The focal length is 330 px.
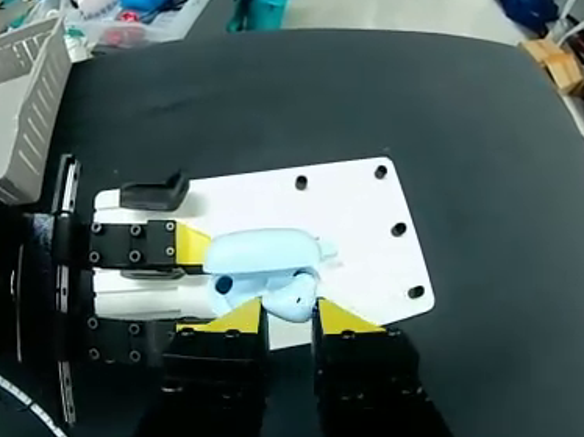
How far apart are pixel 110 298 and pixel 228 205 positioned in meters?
0.138

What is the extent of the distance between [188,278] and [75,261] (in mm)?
139

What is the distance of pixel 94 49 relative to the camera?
21.25 inches

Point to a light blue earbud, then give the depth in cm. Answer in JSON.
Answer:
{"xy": [292, 291], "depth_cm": 11.9}

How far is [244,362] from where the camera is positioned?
8.1 cm

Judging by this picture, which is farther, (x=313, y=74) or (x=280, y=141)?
(x=313, y=74)

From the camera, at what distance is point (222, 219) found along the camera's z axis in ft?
0.939

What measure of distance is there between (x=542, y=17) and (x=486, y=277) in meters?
2.843

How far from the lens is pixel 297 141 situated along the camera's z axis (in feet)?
1.094

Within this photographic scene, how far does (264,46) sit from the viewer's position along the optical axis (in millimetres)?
381

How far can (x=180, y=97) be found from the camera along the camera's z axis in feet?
1.118

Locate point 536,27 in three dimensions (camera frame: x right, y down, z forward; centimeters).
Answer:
(206.4, -150.9, 182.7)

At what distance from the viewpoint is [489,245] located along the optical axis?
0.313m

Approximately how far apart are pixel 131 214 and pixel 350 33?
372 mm

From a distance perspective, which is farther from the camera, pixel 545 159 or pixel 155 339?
pixel 545 159

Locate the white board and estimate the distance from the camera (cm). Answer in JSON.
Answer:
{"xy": [355, 208], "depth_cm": 30.3}

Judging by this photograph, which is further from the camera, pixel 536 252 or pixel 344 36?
pixel 344 36

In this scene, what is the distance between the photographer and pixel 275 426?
0.237m

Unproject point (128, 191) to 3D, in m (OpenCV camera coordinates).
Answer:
(-0.140, -0.020, 0.258)

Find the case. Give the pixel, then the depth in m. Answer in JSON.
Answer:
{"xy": [255, 250], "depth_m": 0.124}
